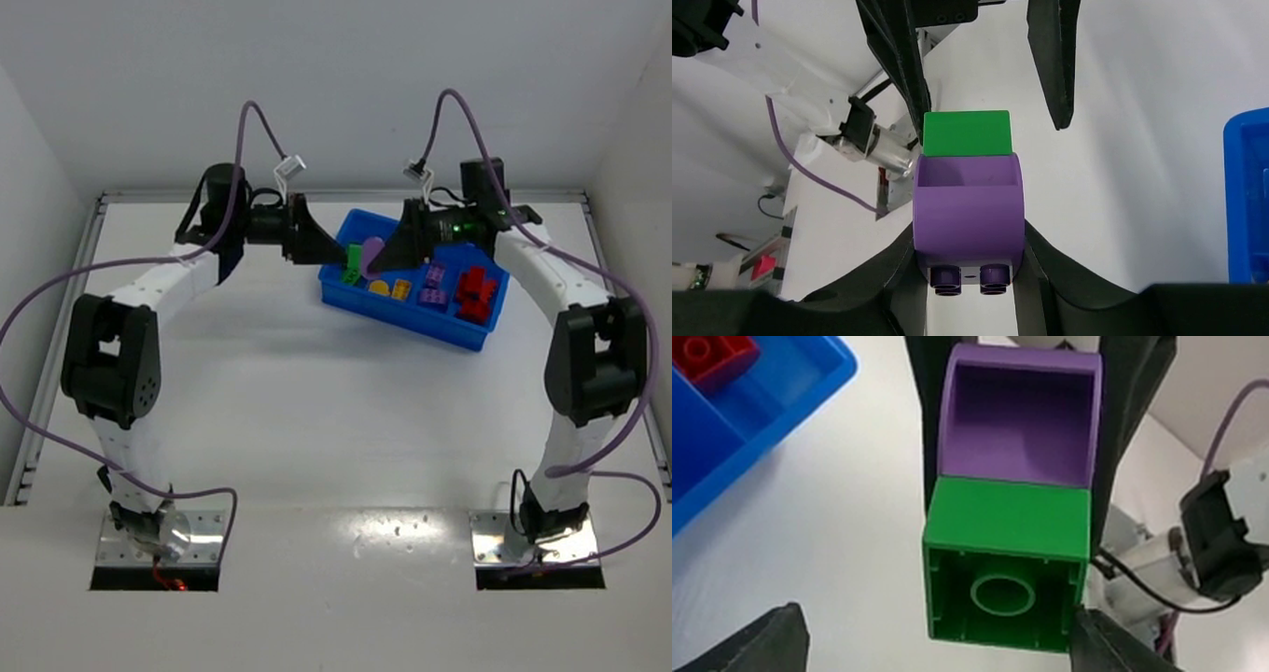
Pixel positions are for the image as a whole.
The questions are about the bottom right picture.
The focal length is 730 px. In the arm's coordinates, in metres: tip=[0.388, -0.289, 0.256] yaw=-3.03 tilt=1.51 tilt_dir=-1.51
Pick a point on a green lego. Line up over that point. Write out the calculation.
Green lego: at (1006, 577)
Where the gripper would land: (935, 626)
Gap right in the picture ≈ 0.002 m
Gap up in the picture ≈ 0.004 m
Picture right, in the arm's axes = (cos(yaw), sin(yaw)) = (cos(-3.03), sin(-3.03)) = (-0.994, -0.111)
Picture up, in the arm's axes = (-sin(yaw), cos(yaw)) = (0.111, -0.994)
Move = gap right × picture right + gap up × picture up = 0.002 × (-0.994, -0.111) + 0.004 × (0.111, -0.994) = (-0.002, -0.004) m
Goal = tip + move = (0.388, -0.289) + (-0.002, -0.004) = (0.386, -0.293) m
Length of the move = √((-0.002)² + (-0.004)²) = 0.004 m
Lined up before moving (within 0.02 m)? 0.004 < 0.02, so yes
